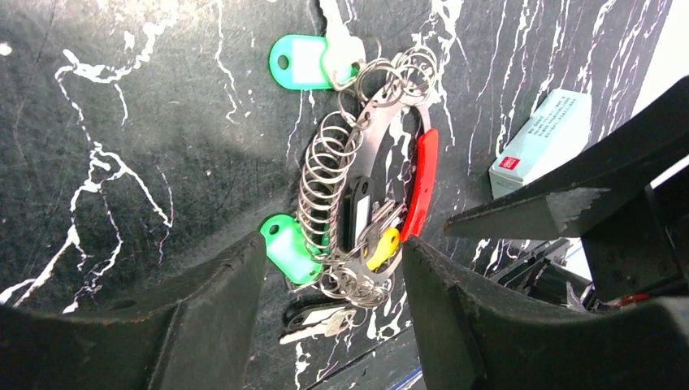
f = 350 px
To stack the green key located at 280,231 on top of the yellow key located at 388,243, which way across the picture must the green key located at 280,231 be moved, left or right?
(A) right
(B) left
A
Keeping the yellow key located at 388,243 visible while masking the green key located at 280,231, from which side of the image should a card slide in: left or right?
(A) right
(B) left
B
